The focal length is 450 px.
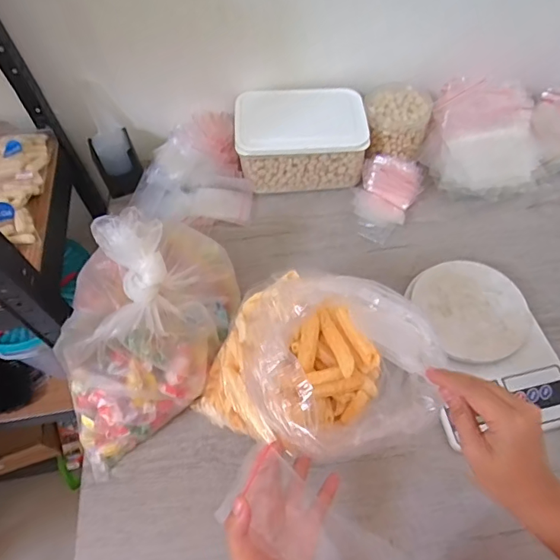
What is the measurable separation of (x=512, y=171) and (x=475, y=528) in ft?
1.569

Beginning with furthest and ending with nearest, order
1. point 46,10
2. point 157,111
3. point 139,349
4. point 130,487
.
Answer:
1. point 157,111
2. point 46,10
3. point 130,487
4. point 139,349

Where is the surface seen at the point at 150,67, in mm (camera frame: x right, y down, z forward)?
(-185, -304, 649)

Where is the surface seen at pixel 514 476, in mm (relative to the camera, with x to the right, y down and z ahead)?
(168, 140, 325)

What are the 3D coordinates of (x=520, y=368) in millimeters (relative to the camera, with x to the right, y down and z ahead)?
(272, 100, 514)

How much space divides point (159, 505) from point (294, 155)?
472 millimetres

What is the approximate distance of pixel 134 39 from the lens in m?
0.615

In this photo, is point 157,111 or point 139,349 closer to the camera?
point 139,349

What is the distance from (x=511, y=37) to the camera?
2.730ft

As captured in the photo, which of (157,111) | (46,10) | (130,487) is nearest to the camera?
(130,487)

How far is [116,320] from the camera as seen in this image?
1.446ft

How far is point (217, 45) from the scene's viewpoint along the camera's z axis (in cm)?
63.1

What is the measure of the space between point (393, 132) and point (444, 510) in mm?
490

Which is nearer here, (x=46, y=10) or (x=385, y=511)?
(x=385, y=511)

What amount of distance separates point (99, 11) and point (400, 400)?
1.943ft

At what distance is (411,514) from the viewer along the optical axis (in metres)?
0.462

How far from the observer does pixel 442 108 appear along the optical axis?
679 mm

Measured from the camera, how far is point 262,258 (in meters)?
0.642

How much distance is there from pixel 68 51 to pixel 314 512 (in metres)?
0.630

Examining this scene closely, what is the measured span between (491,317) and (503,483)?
249 mm

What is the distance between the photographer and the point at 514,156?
662 mm

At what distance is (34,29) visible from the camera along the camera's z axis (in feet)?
1.871

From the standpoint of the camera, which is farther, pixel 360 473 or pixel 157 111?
pixel 157 111
